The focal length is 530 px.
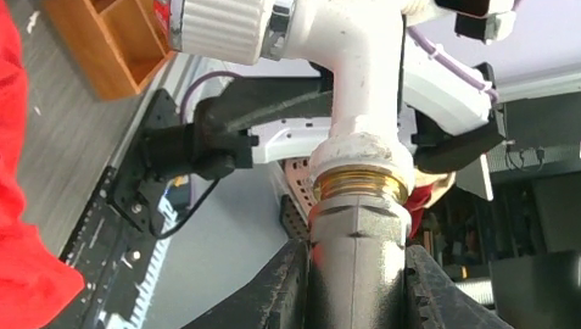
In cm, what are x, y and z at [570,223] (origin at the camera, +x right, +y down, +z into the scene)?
(237.7, 49.7, 417.9)

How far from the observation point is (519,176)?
15.047 feet

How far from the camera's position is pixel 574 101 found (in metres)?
1.001

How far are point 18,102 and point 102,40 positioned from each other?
0.120 meters

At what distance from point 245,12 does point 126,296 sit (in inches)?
20.27

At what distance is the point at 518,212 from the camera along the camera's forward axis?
174.91 inches

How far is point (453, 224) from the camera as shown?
4640 millimetres

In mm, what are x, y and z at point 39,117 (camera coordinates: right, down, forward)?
(-238, -44, 540)

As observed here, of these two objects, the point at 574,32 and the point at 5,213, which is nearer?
the point at 5,213

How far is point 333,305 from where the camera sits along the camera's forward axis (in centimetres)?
11.0

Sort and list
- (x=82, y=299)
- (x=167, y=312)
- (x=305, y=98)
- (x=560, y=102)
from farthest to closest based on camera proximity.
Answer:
1. (x=560, y=102)
2. (x=167, y=312)
3. (x=82, y=299)
4. (x=305, y=98)

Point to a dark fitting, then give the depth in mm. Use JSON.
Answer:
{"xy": [353, 284], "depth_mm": 112}

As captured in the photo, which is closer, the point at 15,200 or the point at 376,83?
the point at 376,83

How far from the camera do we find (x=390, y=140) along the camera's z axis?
13.2cm

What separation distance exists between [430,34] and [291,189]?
0.421m

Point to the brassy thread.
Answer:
(361, 184)

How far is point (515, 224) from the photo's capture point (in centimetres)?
439.0

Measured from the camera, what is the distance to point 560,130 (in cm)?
100.5

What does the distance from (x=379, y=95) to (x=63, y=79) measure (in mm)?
515
